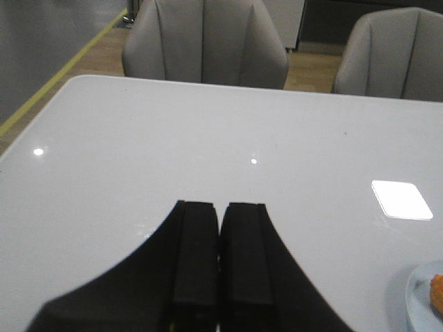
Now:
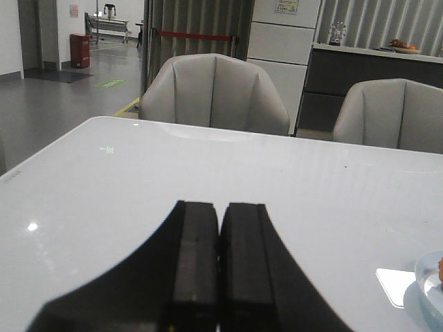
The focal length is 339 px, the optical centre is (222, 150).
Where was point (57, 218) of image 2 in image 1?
[41, 236]
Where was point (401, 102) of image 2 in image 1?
[412, 36]
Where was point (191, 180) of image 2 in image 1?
[180, 167]
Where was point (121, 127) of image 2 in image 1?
[103, 90]
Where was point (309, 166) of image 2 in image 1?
[306, 133]
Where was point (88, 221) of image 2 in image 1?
[74, 237]
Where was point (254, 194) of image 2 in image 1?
[245, 181]
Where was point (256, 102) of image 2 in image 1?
[251, 40]
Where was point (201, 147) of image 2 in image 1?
[191, 115]
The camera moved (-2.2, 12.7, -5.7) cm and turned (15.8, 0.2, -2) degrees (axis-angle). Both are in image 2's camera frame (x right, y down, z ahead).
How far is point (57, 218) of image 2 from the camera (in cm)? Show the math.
Same point in image 1: (41, 236)
Lens distortion: small
Corrected for the turn = (41, 236) rotated by (-15.8, -0.2, 2) degrees = (13, 339)
Disparity in y = 339 - 218 = 121 px
Pixels from centre = 339 - 150 = 189 px
Depth = (focal length * move down - pixels from centre * move ahead) / disparity = (339 * 12.7 - 189 * (-5.7)) / 121 = (4305.3 - (-1077.3)) / 121 = 5382.6 / 121 = 44.5 cm
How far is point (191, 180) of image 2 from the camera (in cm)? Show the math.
Same point in image 1: (180, 167)
Lens distortion: small
Corrected for the turn = (180, 167) rotated by (-15.8, -0.2, 2) degrees = (174, 263)
Disparity in y = 263 - 180 = 83 px
Pixels from centre = 263 - 150 = 113 px
Depth = (focal length * move down - pixels from centre * move ahead) / disparity = (339 * 12.7 - 113 * (-5.7)) / 83 = (4305.3 - (-644.1)) / 83 = 4949.4 / 83 = 59.6 cm
